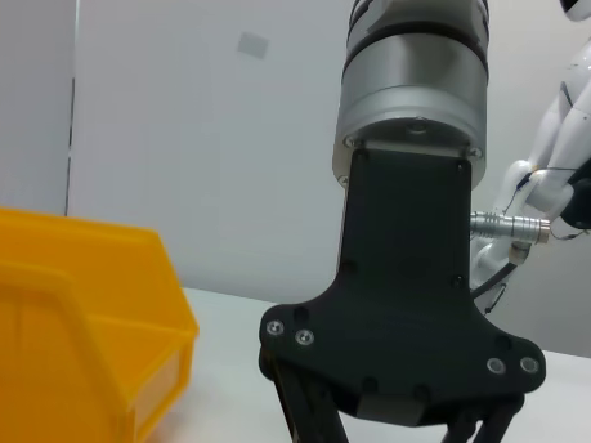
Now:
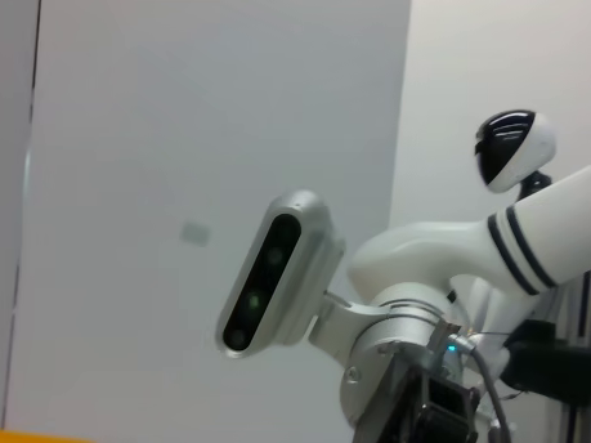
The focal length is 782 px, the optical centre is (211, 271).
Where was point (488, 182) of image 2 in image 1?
[567, 9]
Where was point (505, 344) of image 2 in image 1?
[570, 181]
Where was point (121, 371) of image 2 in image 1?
[177, 187]
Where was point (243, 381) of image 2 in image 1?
[299, 198]
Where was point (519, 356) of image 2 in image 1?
[583, 193]
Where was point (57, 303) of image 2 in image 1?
[113, 118]
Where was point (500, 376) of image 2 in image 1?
[560, 214]
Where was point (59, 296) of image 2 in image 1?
[115, 112]
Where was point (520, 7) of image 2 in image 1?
out of view
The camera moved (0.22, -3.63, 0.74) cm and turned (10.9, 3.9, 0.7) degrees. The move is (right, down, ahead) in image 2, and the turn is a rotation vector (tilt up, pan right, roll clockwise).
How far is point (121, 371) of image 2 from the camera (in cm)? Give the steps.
In image 1: (177, 187)
Lens distortion: small
Corrected for the turn = (177, 187) rotated by (-10.9, -3.9, -0.7) degrees = (123, 337)
Parallax in y = 337 - 371 = -34 px
Pixels from centre = 337 - 271 = 66 px
Depth = (focal length · move down - pixels from centre · move ahead) / parallax = (782 · (-3.63) - 66 · 0.74) / (-34) = (-2838.66 - 48.84) / (-34) = -2887.5 / (-34) = 84.9 cm
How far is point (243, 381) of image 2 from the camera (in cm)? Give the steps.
In image 1: (299, 198)
Lens distortion: small
Corrected for the turn = (299, 198) rotated by (-10.9, -3.9, -0.7) degrees = (245, 347)
Parallax in y = 347 - 381 = -34 px
Pixels from centre = 347 - 271 = 76 px
Depth = (focal length · move down - pixels from centre · move ahead) / parallax = (782 · (-3.63) - 76 · 0.74) / (-34) = (-2838.66 - 56.24) / (-34) = -2894.9 / (-34) = 85.1 cm
